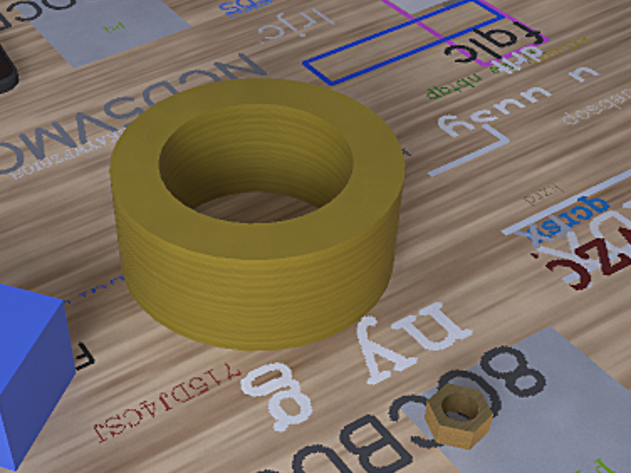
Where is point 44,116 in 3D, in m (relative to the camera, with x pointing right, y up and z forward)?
(-0.135, 0.060, 0.508)

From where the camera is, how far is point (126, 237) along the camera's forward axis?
39.5cm

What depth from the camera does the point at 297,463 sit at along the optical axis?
0.361 meters

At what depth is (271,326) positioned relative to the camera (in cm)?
39.0

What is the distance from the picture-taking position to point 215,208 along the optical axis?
0.460 m

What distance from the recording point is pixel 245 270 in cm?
37.0

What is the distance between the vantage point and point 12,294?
360 mm

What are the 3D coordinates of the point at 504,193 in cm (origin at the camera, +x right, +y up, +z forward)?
(8.1, 1.9, 47.4)

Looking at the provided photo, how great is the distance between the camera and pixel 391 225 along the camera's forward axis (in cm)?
40.1

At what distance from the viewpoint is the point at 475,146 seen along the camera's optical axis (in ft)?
1.636

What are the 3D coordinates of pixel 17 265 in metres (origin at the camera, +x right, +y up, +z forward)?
(-0.125, -0.012, 0.428)

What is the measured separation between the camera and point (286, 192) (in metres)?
0.467
